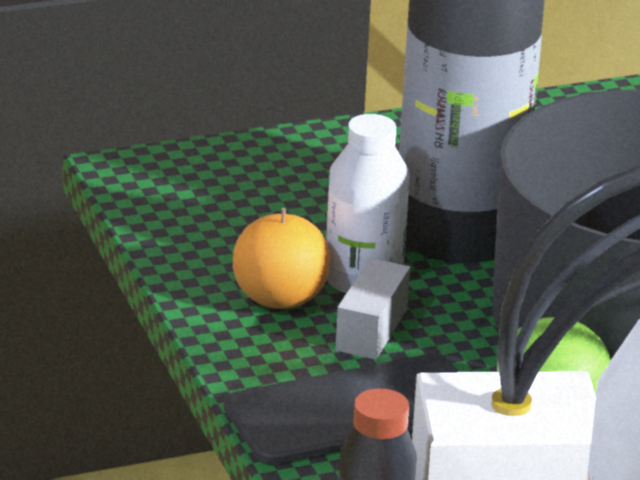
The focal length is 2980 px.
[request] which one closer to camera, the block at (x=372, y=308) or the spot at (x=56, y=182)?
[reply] block at (x=372, y=308)
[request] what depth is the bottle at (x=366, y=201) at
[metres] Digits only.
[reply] 1.91
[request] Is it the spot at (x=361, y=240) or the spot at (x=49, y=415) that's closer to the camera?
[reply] spot at (x=361, y=240)
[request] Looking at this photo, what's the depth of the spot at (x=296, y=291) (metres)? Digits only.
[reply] 1.90
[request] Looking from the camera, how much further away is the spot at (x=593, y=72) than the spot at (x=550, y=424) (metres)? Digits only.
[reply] 2.46
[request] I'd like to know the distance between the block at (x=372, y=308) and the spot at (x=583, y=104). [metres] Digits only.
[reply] 0.21
